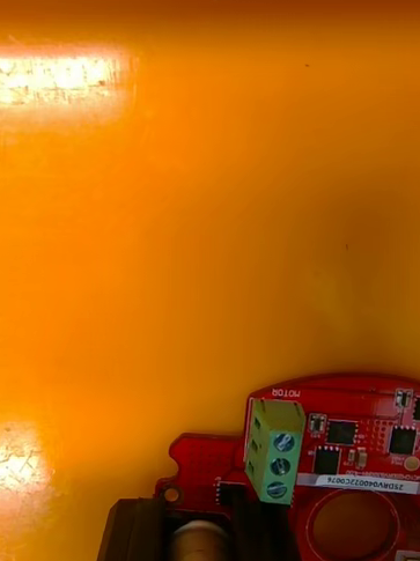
[request] Depth to the round red circuit board at 380,482, please. Report lengths in mm.
[reply] Approximately 99 millimetres.
[request] What's the 3D distance the point at 21,39 to the round red circuit board at 380,482 in mm?
[reply] Approximately 112 millimetres.
[request] Let me know whether the point at 391,268 is farther from the camera than 45 millimetres.
[reply] Yep.
[request] What's the camera depth reading for the point at 21,39 in mm?
[reply] Approximately 76 millimetres.
[request] How long would a straight line from the point at 83,339 to the point at 391,268 be in mm?
[reply] Approximately 64 millimetres.
[request] How far apart are the point at 228,304 and the point at 368,216 in real space, point to point in mm?
[reply] Approximately 32 millimetres.
